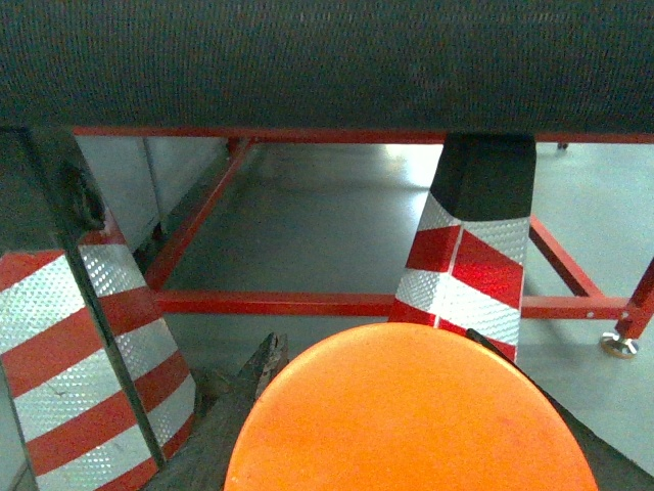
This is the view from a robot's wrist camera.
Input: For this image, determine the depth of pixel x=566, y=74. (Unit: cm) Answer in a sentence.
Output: It's 13.0 centimetres away.
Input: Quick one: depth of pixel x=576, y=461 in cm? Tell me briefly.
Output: Approximately 6.0 centimetres.
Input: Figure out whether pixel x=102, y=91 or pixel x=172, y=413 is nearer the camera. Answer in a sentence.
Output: Pixel x=102, y=91 is nearer the lens.
